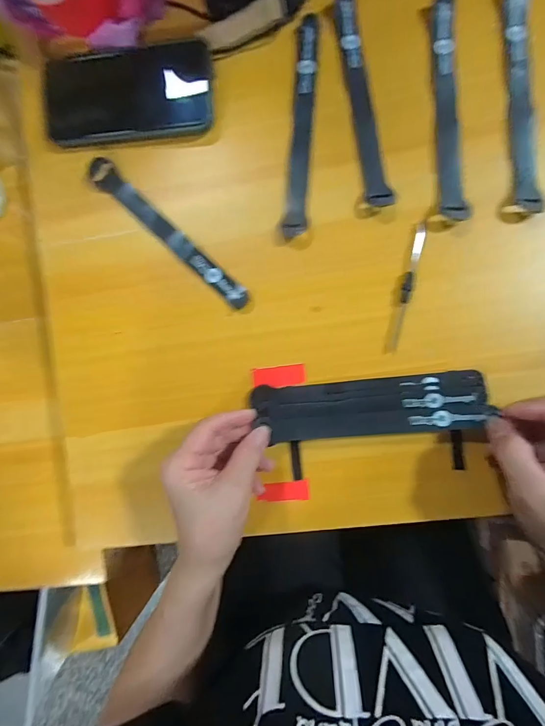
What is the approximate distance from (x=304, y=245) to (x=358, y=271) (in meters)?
0.05

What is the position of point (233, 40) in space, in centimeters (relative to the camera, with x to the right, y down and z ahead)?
(-3.6, -29.9, 33.6)

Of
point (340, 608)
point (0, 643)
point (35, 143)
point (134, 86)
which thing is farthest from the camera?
point (134, 86)

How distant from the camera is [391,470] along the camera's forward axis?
32.4 cm

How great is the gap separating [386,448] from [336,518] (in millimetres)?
79

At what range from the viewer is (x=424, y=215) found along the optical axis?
0.31 metres

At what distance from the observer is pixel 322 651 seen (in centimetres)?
26.1

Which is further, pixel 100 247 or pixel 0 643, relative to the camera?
pixel 0 643

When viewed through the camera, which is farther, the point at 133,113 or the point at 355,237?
the point at 133,113

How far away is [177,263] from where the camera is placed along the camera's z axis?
33.2 cm

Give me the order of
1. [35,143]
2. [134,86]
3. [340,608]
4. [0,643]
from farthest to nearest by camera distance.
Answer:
1. [134,86]
2. [0,643]
3. [35,143]
4. [340,608]

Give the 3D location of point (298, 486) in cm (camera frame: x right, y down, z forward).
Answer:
(2.3, 11.0, 32.5)

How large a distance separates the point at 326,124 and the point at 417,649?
427mm

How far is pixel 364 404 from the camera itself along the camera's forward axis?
323 millimetres

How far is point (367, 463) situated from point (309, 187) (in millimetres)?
254

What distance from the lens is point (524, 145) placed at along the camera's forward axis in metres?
0.30

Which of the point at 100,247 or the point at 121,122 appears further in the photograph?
the point at 121,122

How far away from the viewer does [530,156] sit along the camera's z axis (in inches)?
11.91

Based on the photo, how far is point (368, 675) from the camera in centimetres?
24.3

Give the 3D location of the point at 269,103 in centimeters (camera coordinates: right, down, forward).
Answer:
(-0.3, -23.8, 33.3)

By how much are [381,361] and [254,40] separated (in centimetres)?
31.5

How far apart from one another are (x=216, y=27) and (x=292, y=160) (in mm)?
145

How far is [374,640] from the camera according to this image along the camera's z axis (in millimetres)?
269
